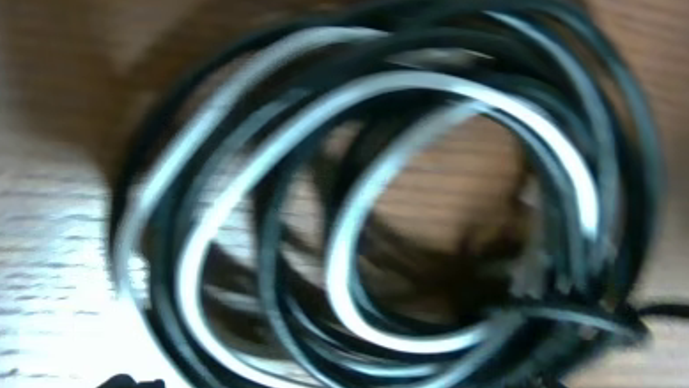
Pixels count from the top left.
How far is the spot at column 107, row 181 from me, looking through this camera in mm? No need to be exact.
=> 124 millimetres
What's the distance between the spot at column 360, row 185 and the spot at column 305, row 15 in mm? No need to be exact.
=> 39 millimetres
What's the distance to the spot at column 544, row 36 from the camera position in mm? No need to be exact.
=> 131 millimetres
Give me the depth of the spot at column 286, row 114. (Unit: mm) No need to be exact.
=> 118 millimetres
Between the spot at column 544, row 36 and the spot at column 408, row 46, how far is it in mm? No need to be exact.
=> 34 millimetres
